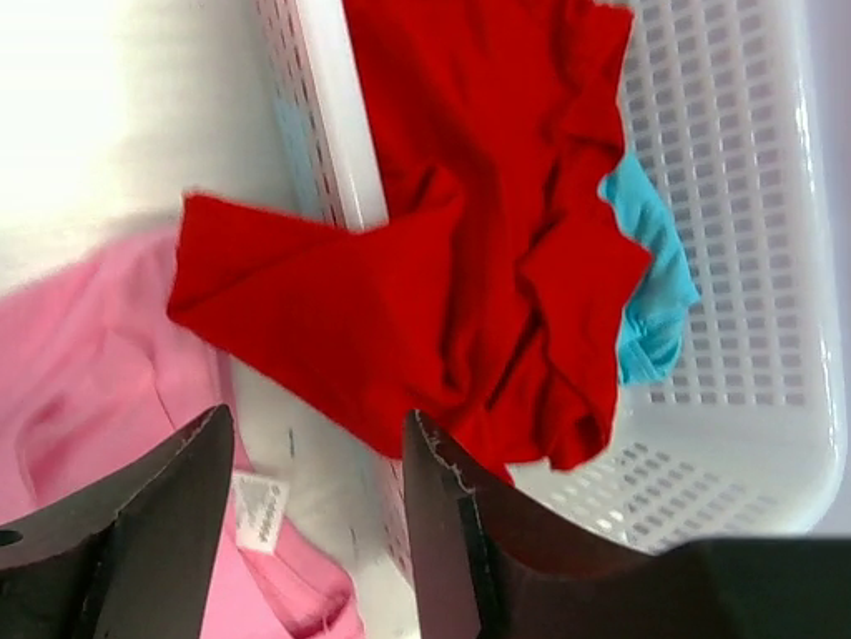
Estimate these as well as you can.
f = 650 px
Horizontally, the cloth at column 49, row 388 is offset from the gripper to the left.
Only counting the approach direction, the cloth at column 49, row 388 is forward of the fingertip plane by 5 cm.
